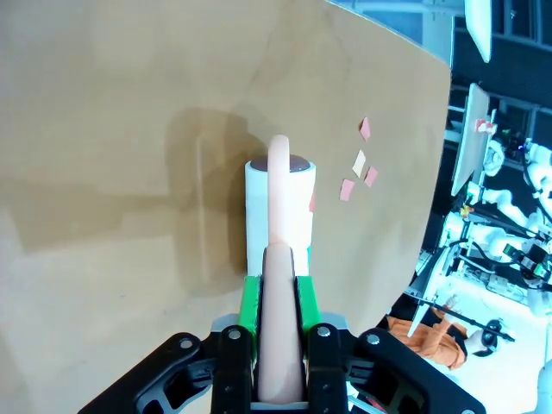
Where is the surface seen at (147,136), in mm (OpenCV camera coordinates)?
(-68, -40, 154)

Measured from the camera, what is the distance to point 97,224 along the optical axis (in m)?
0.145

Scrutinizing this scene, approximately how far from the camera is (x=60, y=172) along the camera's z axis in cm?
12.3

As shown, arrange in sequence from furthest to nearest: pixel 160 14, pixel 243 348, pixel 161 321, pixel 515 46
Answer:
pixel 515 46, pixel 161 321, pixel 160 14, pixel 243 348

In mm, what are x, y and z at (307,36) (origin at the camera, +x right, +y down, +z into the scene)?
(25, -136, 217)

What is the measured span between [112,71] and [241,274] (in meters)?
0.176

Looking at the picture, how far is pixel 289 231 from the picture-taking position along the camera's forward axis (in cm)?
16.3

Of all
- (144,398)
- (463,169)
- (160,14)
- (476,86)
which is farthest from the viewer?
(463,169)

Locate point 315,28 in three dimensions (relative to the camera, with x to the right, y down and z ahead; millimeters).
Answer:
(32, -146, 220)

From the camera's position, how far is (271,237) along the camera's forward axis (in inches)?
6.40

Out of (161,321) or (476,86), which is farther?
(476,86)

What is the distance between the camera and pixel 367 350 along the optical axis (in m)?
0.099

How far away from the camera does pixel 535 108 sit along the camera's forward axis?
294.5cm

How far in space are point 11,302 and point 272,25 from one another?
0.231m

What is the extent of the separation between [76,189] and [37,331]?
0.276 feet

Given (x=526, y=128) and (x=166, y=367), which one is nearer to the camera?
(x=166, y=367)

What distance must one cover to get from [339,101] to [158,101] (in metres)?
0.180

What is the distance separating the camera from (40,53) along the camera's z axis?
96 mm

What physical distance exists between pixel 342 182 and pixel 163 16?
0.242m

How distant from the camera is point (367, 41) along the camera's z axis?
28.3cm

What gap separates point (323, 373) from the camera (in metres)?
0.086

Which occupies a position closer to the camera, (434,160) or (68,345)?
(68,345)

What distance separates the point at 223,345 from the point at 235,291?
0.151m
